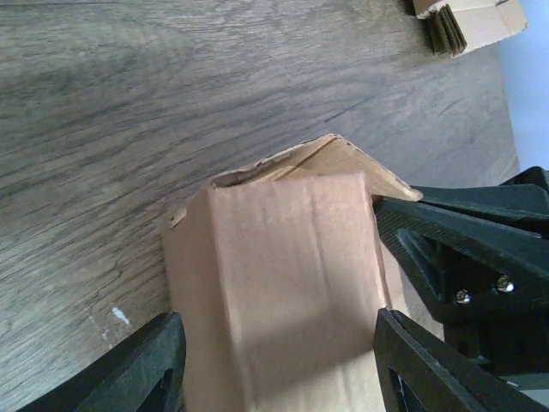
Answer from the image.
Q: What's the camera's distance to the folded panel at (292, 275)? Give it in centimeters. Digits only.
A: 9.5
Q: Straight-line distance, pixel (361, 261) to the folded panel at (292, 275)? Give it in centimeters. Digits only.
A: 2.4
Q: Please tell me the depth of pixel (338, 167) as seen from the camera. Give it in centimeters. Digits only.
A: 13.6
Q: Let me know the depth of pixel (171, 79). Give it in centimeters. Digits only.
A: 18.2
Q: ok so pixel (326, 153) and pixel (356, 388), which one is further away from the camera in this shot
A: pixel (326, 153)
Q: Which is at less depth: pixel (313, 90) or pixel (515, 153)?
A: pixel (313, 90)
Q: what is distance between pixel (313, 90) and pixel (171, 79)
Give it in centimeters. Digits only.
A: 11.1
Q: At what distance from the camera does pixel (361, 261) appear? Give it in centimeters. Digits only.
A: 10.4
